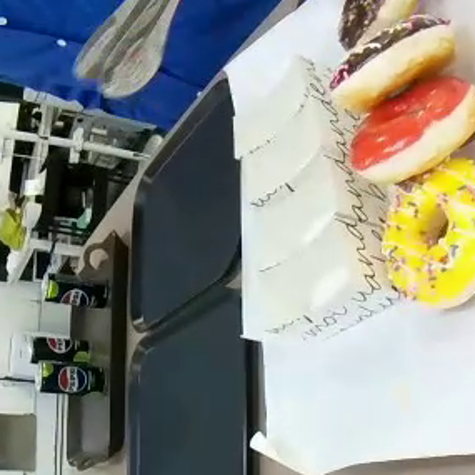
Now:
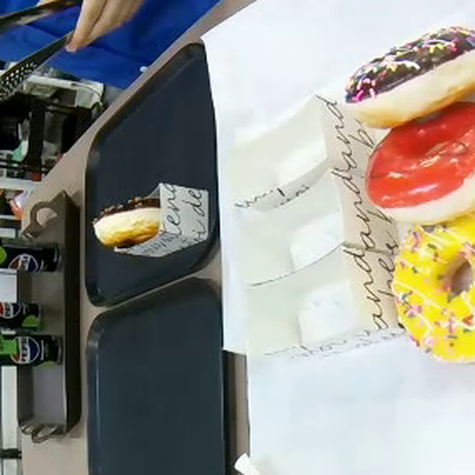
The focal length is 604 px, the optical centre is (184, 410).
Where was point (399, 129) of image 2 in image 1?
[376, 107]
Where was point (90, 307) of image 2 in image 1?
[134, 334]
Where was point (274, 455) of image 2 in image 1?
[288, 433]
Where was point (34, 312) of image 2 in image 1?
[84, 348]
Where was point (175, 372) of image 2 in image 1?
[207, 380]
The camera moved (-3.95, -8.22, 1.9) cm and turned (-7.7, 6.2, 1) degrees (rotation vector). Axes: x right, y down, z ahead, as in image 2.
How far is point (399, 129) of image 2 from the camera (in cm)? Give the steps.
Same point in image 1: (376, 107)
Lens distortion: too large to triangulate
Depth ~ 30.7 cm
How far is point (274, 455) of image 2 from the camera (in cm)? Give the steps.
Same point in image 1: (288, 433)
Lens distortion: small
Corrected for the turn = (288, 433) rotated by (7.7, -6.2, -1) degrees = (222, 351)
Disparity in y = 351 - 455 = -104 px
Pixels from centre = 351 - 410 = -59 px
Depth = (focal length * move down - pixels from centre * move ahead) / disparity = (604 * (-8.22) - (-59) * 1.9) / (-104) = (-4964.88 - (-112.1)) / (-104) = -4852.78 / (-104) = 46.7 cm
